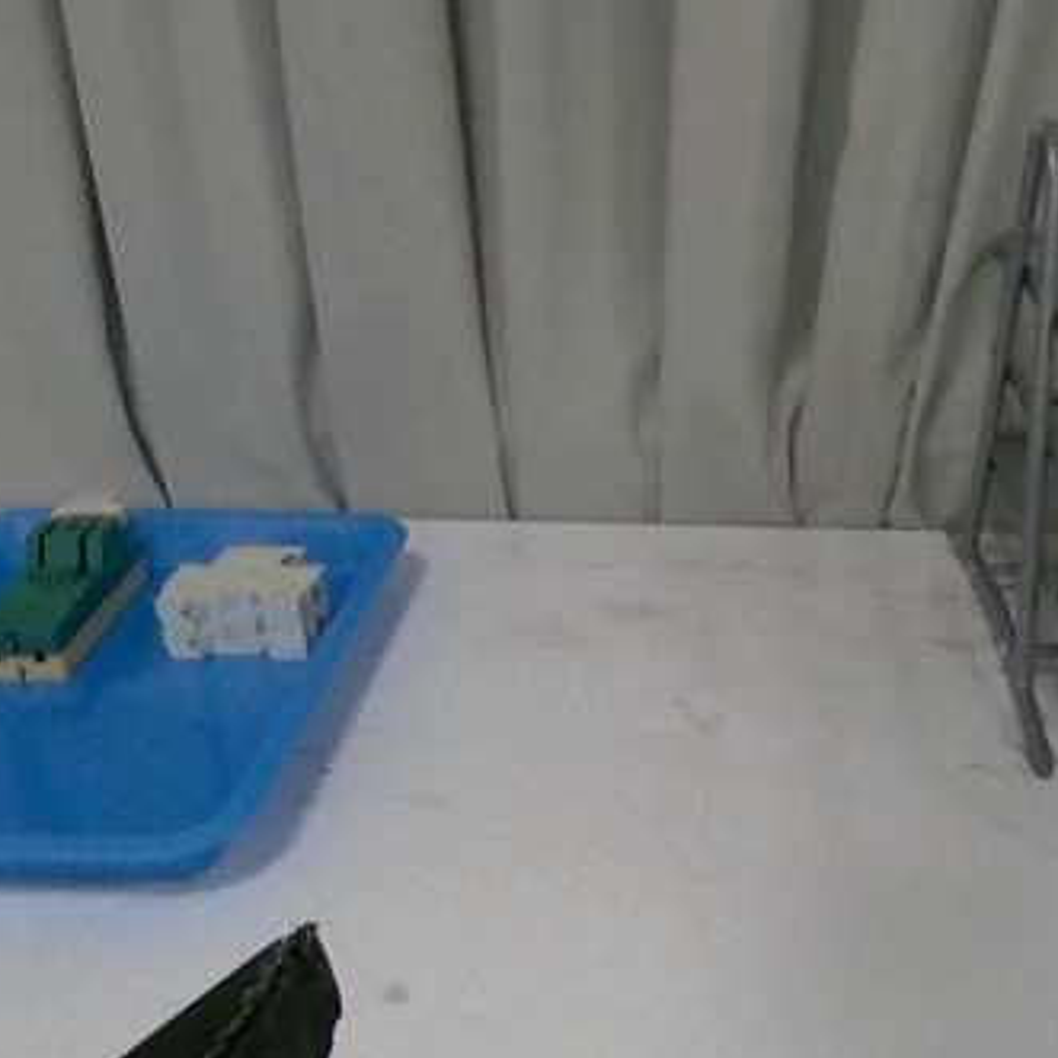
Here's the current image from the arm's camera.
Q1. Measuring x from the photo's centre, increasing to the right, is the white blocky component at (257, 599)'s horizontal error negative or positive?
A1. negative

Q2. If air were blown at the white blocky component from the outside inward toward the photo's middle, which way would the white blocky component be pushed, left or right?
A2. right

